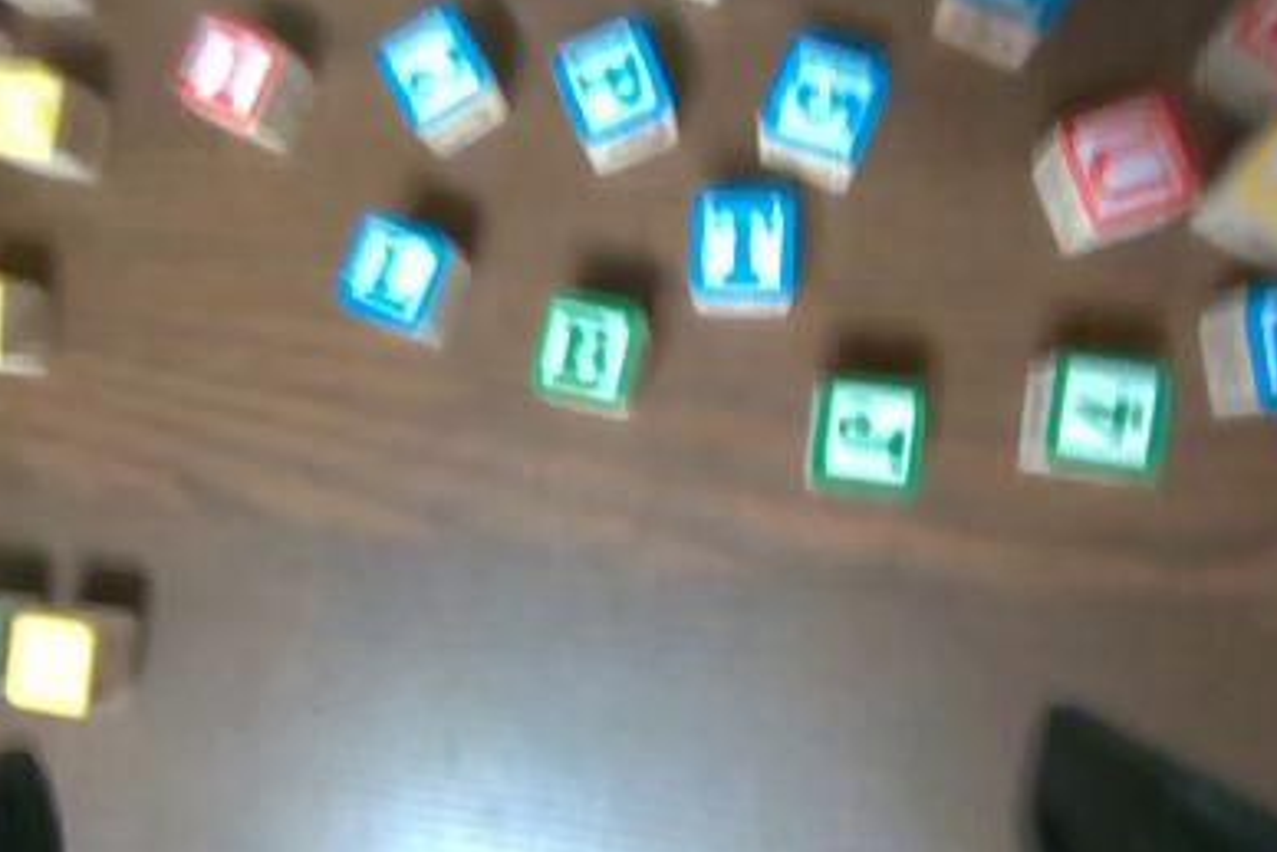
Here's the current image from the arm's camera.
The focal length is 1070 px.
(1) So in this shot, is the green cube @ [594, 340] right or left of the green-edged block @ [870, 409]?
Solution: left
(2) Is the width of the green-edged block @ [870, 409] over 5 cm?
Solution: no
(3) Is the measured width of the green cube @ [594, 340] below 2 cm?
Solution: no
